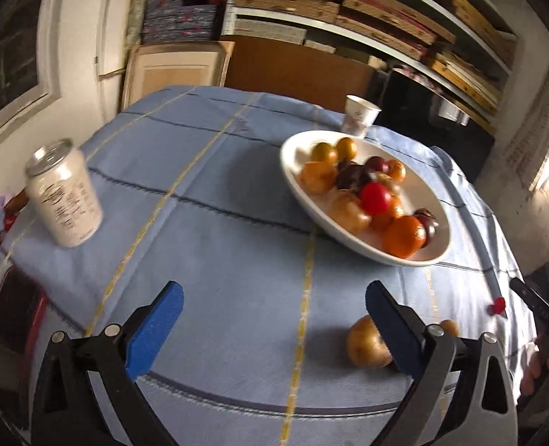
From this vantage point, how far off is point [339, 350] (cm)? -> ~15.0 cm
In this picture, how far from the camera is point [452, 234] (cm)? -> ~29.1 cm
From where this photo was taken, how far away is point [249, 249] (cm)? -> ~20.0 cm
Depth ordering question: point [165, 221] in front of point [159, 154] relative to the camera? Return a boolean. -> true
